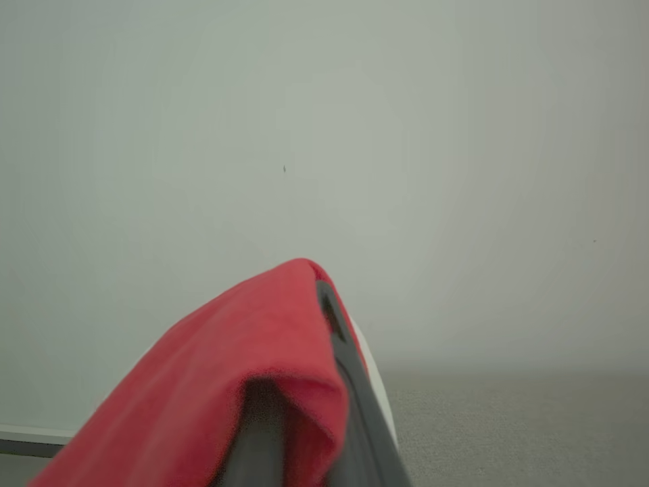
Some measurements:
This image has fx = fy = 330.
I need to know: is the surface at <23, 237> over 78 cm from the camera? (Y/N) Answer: N.
